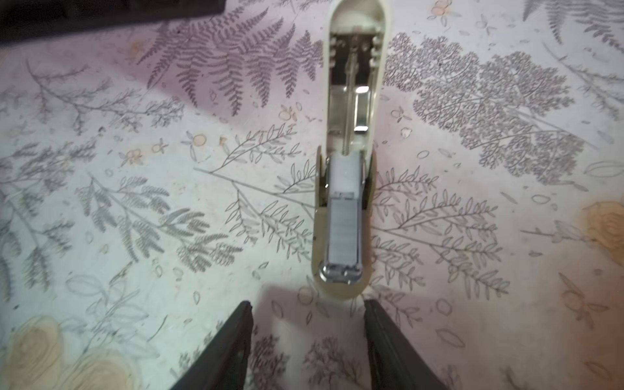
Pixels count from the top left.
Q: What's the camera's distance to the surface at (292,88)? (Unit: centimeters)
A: Maybe 14.9 cm.
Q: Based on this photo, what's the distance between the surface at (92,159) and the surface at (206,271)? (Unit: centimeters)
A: I get 10.7 cm.
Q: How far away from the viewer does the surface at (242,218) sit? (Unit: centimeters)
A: Its depth is about 11.9 cm.
